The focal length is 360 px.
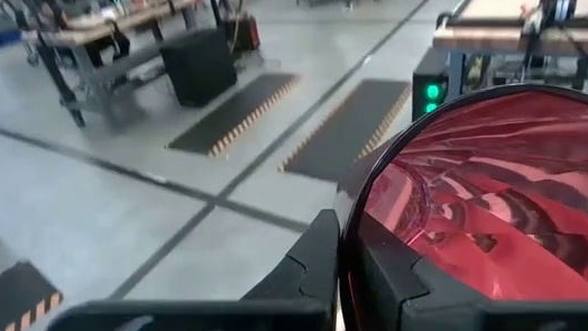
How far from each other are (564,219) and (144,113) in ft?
12.14

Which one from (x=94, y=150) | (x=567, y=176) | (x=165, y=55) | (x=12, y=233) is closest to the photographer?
(x=567, y=176)

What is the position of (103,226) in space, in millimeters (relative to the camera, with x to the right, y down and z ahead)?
(-1118, 357, 2187)

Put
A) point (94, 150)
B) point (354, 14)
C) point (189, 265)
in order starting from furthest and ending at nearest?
point (354, 14) > point (94, 150) > point (189, 265)

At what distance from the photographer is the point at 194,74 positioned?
330.5 centimetres

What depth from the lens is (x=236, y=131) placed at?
291.3 centimetres

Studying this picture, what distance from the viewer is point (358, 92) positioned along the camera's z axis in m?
3.13

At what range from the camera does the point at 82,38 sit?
273.5cm

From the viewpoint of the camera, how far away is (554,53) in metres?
1.23

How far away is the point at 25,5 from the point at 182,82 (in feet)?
4.23

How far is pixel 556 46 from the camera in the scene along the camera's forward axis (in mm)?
1225

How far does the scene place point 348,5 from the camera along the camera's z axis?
18.187 ft

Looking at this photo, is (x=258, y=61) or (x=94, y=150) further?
(x=258, y=61)

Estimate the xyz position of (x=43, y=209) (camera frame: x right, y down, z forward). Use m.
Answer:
(-1.632, 0.285, 2.433)

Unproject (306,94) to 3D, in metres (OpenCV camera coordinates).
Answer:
(0.120, -0.635, 3.265)

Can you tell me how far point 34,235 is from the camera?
222.2 centimetres

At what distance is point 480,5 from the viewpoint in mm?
1701

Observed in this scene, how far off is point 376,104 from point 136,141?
6.466 feet

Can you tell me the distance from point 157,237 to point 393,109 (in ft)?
6.19

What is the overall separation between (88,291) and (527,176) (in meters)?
2.06

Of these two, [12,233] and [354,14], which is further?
[354,14]

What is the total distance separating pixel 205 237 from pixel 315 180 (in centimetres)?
71.4
